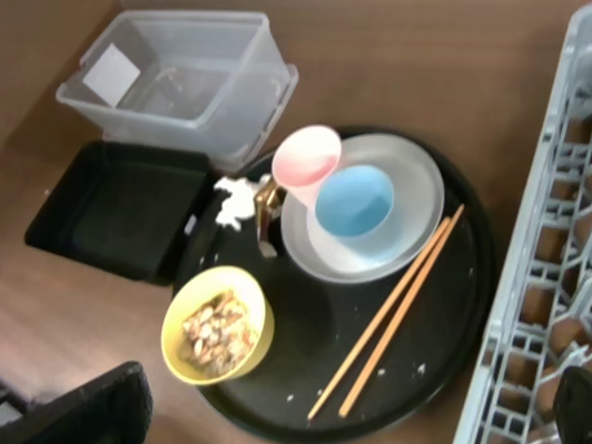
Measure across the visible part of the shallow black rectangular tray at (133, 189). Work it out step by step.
Actual span ≈ 18.8 cm
Opposite edges: (100, 267), (140, 147)
Apparent span = √((140 - 100)² + (267 - 147)²) = 126 px
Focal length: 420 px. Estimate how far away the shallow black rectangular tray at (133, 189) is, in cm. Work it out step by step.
Distance from the camera = focal length × actual span / apparent span = 420 × 18.8 / 126 = 62.7 cm
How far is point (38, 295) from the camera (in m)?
0.596
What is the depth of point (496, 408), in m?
0.341
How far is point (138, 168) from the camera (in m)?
0.647
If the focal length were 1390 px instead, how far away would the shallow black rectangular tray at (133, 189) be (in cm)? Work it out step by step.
Distance from the camera = focal length × actual span / apparent span = 1390 × 18.8 / 126 = 207.4 cm
